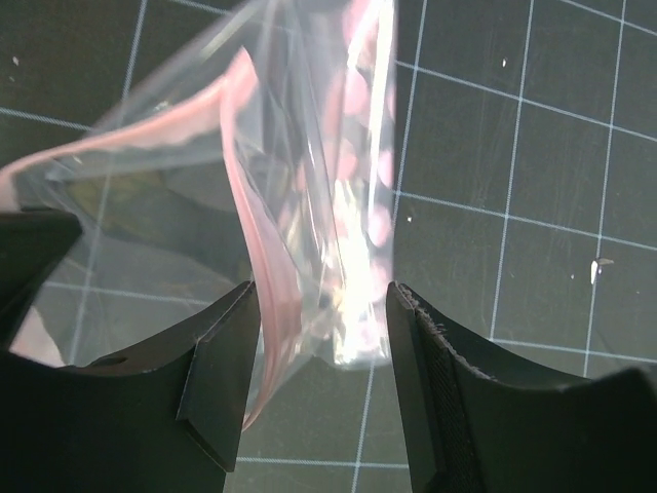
depth margin pixel <628, 313> over pixel <132, 59>: 10.0 centimetres
more distant: pixel <592, 44> or pixel <362, 407>: pixel <592, 44>
depth to pixel <573, 115>: 37.5 centimetres
